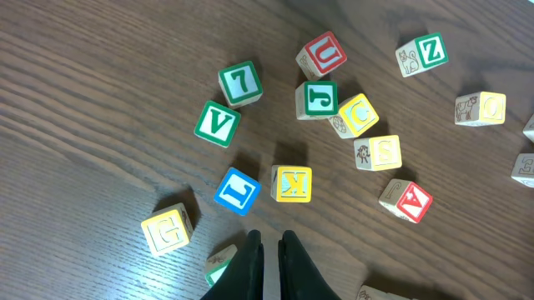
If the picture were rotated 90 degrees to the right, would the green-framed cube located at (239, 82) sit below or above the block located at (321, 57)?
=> above
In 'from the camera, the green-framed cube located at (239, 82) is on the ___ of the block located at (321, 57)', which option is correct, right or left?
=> left
